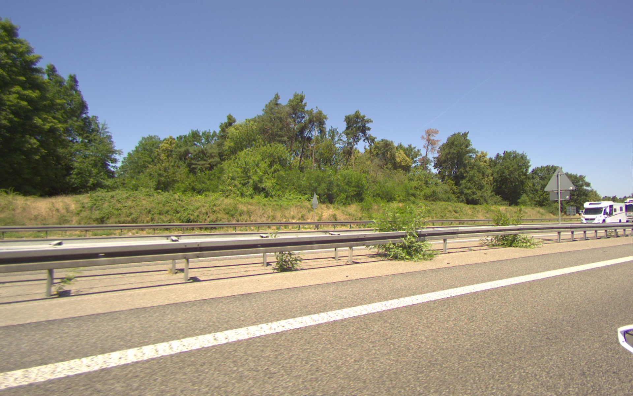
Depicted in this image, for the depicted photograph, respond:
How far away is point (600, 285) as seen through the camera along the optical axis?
234 inches

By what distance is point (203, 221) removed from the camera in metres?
25.2

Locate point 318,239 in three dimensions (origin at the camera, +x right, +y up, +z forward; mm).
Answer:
(-2, -844, 7363)

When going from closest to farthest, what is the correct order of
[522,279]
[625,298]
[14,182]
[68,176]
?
[625,298]
[522,279]
[14,182]
[68,176]

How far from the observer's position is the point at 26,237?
5.94 metres

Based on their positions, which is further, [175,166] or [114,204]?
[175,166]

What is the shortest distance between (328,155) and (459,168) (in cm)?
3377

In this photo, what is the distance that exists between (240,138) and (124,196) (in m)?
23.8

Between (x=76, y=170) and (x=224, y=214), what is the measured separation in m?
24.8

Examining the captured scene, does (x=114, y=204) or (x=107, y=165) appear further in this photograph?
(x=107, y=165)

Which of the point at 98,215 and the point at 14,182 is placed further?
the point at 14,182

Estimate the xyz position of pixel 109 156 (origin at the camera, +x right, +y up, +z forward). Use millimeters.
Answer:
(-26629, 5392, 41248)

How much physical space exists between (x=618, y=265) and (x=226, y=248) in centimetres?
941

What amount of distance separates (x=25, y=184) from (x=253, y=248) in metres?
30.5

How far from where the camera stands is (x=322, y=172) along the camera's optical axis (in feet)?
129

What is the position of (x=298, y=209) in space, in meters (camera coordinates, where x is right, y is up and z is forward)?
(-2.14, -0.93, 33.86)

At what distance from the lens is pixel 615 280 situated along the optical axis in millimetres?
6524

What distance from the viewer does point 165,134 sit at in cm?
7301

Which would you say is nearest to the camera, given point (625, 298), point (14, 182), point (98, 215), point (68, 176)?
point (625, 298)

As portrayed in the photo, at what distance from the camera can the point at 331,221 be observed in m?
34.3

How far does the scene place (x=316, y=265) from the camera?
745 cm

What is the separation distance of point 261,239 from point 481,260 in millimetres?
5608

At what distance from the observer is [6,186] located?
84.6 ft
